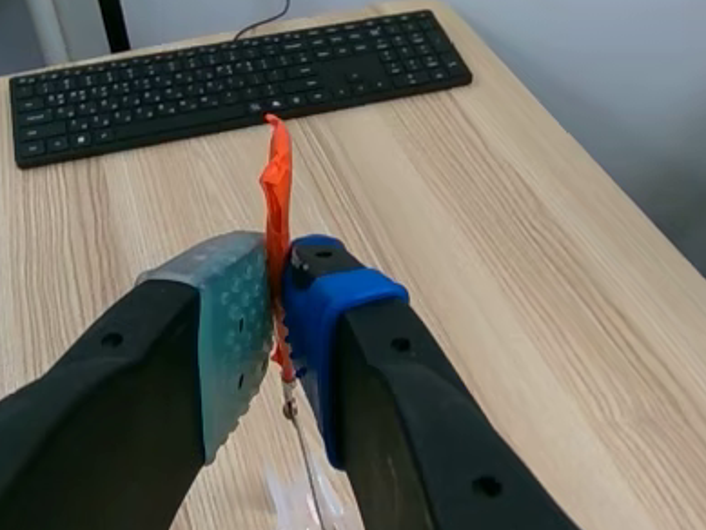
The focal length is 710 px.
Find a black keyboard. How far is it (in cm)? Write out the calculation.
Pixel: (104, 107)
Endpoints: (13, 124), (450, 43)
Size in the image = sqrt((450 - 13)**2 + (124 - 43)**2) = 444 px
Physical size ~ 41.4 cm
Depth = focal length * physical size / size in the image = 710 * 41.4 / 444 = 66.2 cm
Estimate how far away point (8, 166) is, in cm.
59.7
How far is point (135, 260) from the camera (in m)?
0.53
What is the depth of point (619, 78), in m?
0.79
